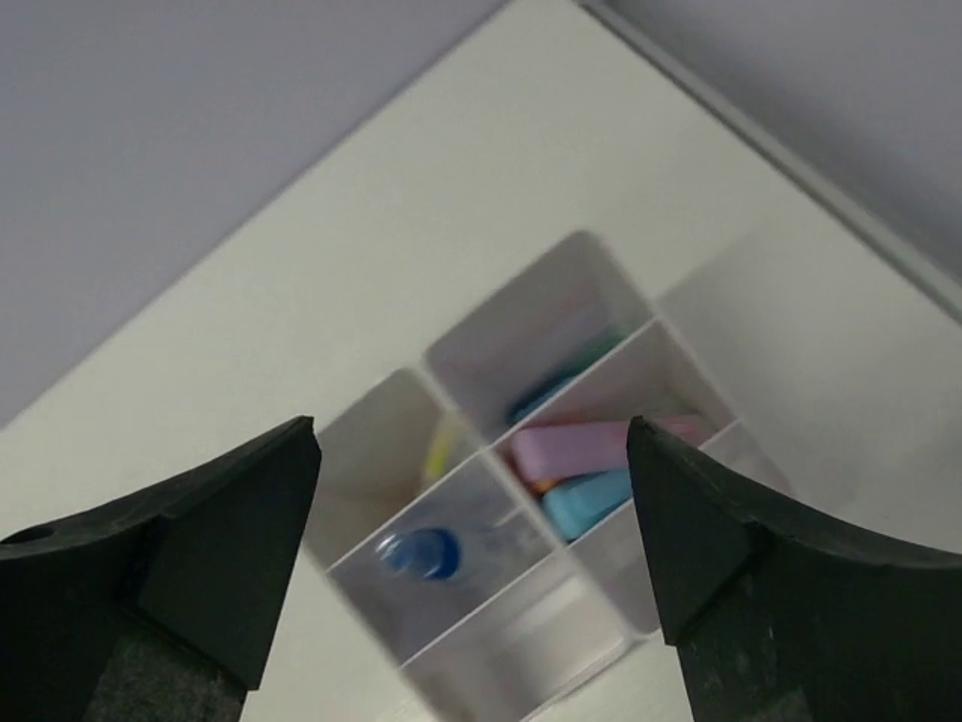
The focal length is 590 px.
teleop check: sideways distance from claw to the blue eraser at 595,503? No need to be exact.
right: 5 cm
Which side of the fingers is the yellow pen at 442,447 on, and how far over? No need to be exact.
left: 2 cm
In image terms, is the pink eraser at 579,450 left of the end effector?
no
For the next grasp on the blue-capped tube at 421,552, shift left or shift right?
left
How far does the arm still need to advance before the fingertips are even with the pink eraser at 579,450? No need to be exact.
5 cm
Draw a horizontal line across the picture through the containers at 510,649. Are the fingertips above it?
yes
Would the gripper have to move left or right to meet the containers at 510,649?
right
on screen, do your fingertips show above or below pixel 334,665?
above
